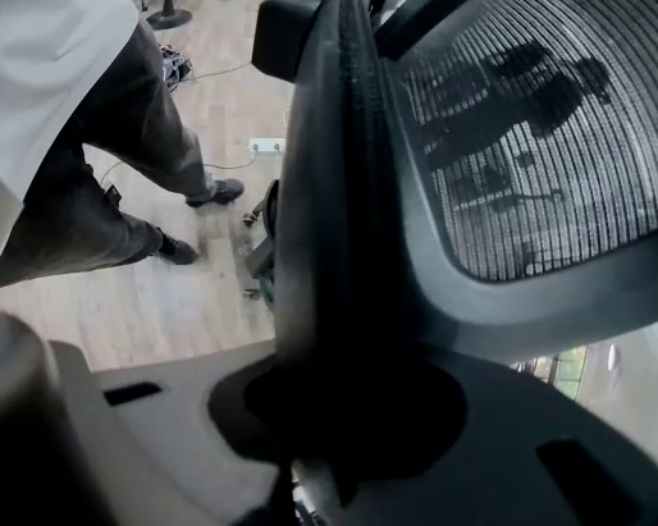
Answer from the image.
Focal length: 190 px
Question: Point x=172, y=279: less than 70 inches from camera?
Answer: yes

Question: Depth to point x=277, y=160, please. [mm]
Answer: 1072 millimeters

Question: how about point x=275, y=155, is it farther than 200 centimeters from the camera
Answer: no

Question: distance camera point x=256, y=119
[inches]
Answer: 39.3 inches

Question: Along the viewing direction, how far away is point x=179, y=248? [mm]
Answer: 775 millimeters

